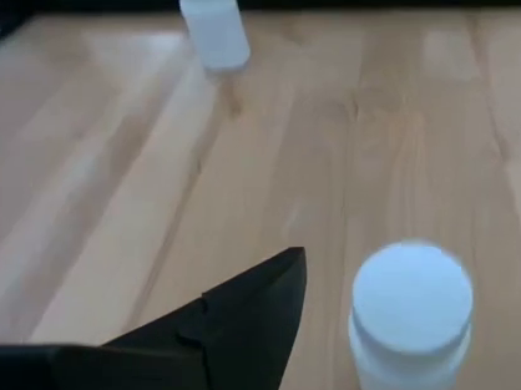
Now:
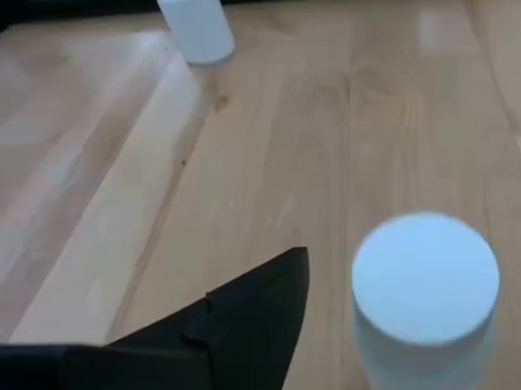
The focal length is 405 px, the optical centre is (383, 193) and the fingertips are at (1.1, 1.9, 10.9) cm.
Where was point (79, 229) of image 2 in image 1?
[101, 225]
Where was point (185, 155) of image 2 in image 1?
[200, 160]
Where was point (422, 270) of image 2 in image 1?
[410, 290]
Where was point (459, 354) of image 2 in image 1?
[438, 362]
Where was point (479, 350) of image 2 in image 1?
[454, 360]
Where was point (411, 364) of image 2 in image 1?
[398, 366]
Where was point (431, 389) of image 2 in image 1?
[413, 388]
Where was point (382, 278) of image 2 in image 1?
[378, 293]
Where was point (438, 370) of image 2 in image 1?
[420, 376]
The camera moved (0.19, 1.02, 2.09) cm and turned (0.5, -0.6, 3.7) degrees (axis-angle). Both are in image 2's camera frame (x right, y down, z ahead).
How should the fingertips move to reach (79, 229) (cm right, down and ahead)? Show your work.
Match in image 1: (101, 225)
Lens distortion: small
Corrected for the turn = (101, 225) rotated by (-0.5, 0.6, -3.7) degrees = (110, 246)
Shift in x = 110 - 79 = 31 px
Pixels from centre = 110 - 383 = -273 px
Depth = (focal length * move right - pixels from centre * move ahead) / shift = (405 * 0.19 - (-273) * 2.09) / 31 = (76.95 - (-570.57)) / 31 = 647.52 / 31 = 20.9 cm
Right of the camera ~ -15.9 cm
Down from the camera ~ 1.9 cm
From the fingertips = (right, down, depth) - fingertips = (-15.9, 1.9, 20.9) - (1.1, 1.9, 10.9) = (-17.0, 0.0, 10.0) cm
If I closed now, would that point be between the fingertips? no
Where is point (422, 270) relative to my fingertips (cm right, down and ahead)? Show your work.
Match in image 1: (410, 290)
Lens distortion: small
Corrected for the turn = (410, 290) rotated by (-0.5, 0.6, -3.7) degrees = (421, 292)
Shift in y = 292 - 270 = 22 px
Pixels from centre = 292 - 193 = 99 px
Depth = (focal length * move down - pixels from centre * move ahead) / shift = (405 * 1.02 - 99 * 2.09) / 22 = (413.1 - 206.91) / 22 = 206.19 / 22 = 9.4 cm
Right of the camera = (x - centre x) * depth / focal length = (422 - 383) * 9.4 / 405 = 0.9 cm
Down from the camera = (y - centre y) * depth / focal length = (270 - 193) * 9.4 / 405 = 1.8 cm
From the fingertips = (right, down, depth) - fingertips = (0.9, 1.8, 9.4) - (1.1, 1.9, 10.9) = (-0.2, -0.1, -1.5) cm
If I closed now, would that point be between the fingertips? yes
